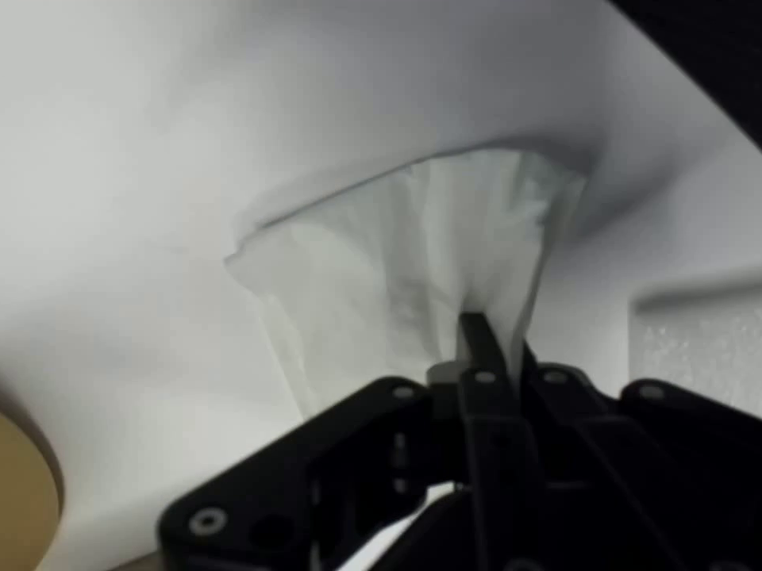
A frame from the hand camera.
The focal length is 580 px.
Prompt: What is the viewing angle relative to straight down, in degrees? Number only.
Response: 21

